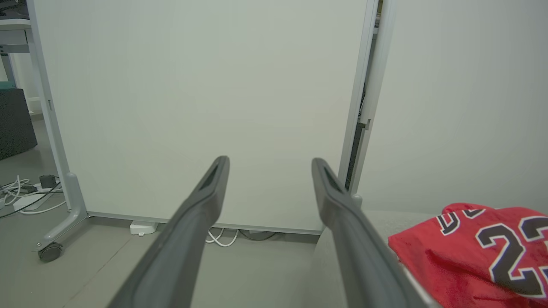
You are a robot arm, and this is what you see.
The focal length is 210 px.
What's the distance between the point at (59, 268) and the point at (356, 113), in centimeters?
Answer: The distance is about 106.7 cm.
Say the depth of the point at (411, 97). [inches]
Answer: Roughly 23.6 in from the viewpoint.
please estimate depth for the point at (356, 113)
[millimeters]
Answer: Approximately 628 mm.
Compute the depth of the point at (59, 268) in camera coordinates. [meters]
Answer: 0.643 m, roughly.
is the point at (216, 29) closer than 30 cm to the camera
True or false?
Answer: False.
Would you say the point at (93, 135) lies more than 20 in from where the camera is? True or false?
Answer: True.
